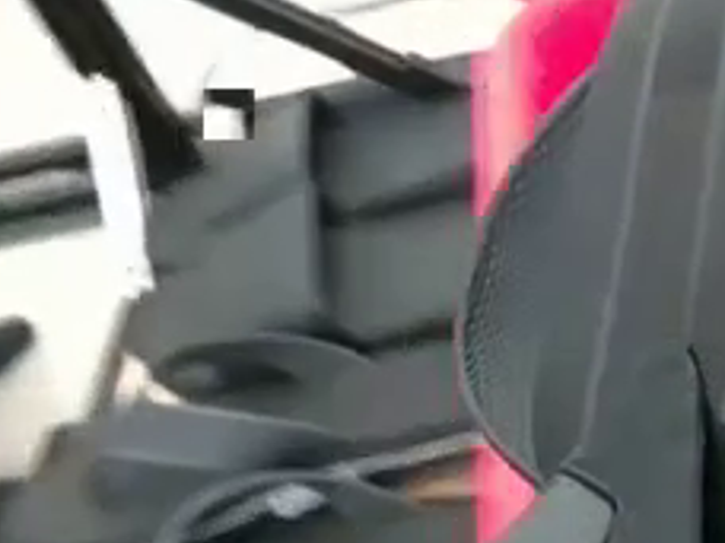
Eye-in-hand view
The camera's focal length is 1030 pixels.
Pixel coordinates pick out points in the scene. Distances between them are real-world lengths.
### How far from the point at (523,531) is the point at (694,154)? A rough figure will do.
About 6 cm

### Quick one: the point at (141,347) or the point at (523,531), which is farther out from the camera?
The point at (141,347)

### What distance separates the point at (36,347) from the camera? A rough figure will do.
About 218 cm

### Guess how far the point at (694,154) is from the lens. A rough figure will do.
About 11 cm

### I want to know how far the point at (30,281) is from the camera. A rough figure will do.
About 235 cm

### Using depth, how far is the point at (430,481) from the point at (411,369)? A rough figure will do.
About 7 cm

### What's the camera depth reading for the point at (430,481)? A rough figure will do.
About 56 cm

